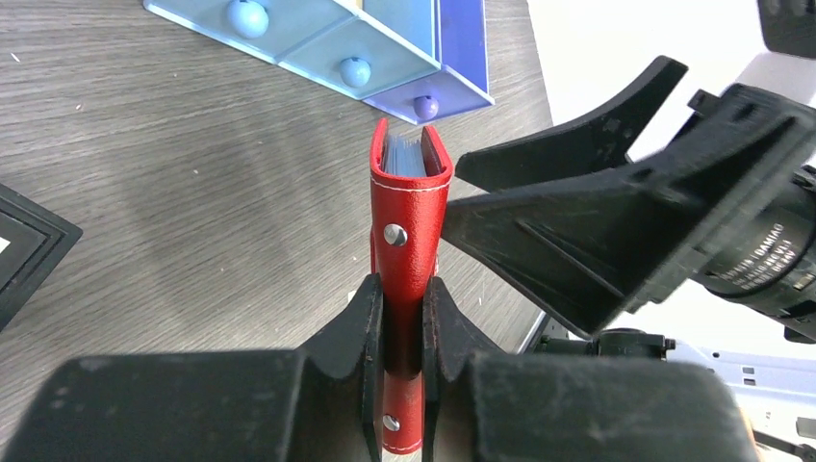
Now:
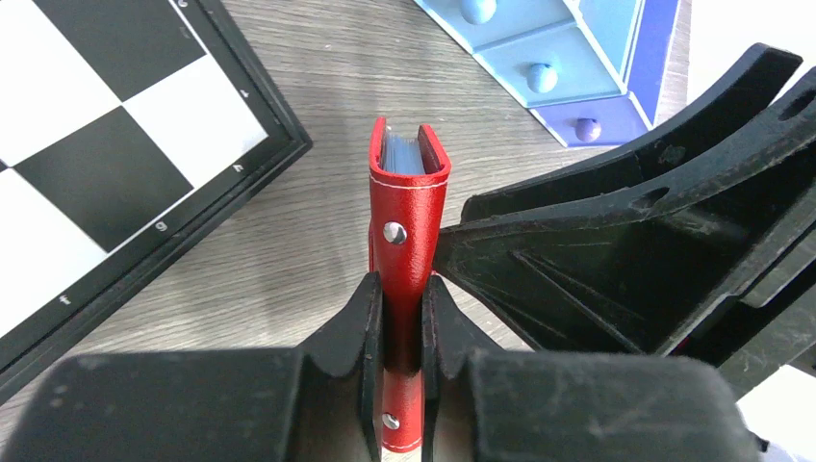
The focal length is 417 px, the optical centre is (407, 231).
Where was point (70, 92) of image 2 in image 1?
out of view
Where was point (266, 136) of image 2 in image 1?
[8, 243]
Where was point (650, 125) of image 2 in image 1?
[481, 90]
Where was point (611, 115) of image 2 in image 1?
[440, 89]
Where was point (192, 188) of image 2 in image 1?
out of view
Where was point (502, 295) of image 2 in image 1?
moved
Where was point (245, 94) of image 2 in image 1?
out of view
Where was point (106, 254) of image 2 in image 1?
out of view
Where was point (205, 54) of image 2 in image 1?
out of view
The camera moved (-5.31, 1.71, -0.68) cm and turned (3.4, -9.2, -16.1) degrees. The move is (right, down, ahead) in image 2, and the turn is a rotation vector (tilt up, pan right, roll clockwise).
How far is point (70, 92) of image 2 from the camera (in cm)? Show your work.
Same point in image 1: out of view, so can't triangulate
Depth by eye ≈ 12.6 cm
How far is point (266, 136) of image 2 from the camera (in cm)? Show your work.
Same point in image 1: (8, 243)
Lens distortion: small
Corrected for the turn = (8, 243) rotated by (-3.4, 9.2, 16.1) degrees = (128, 176)
Parallax in x = 128 − 266 = -138 px
Pixels from centre = 128 − 407 = -279 px
Depth = (focal length × move right − pixels from centre × move ahead) ÷ parallax = (417 × (-5.31) − (-279) × (-0.68)) ÷ (-138) = (-2214.27 − 189.72) ÷ (-138) = -2403.99 ÷ (-138) = 17.4 cm
